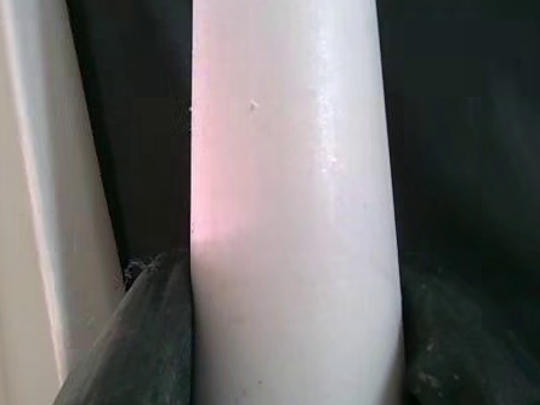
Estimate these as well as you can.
[request] Depth reading at the spot at pixel (106, 382) (inches)?
[reply] 2.4 inches.
[request] How far is the spot at pixel (63, 400) located from the spot at pixel (267, 78) (inches)?
[reply] 2.2 inches.
[request] What's the camera's distance to the spot at pixel (392, 397) (inches)?
[reply] 2.7 inches.
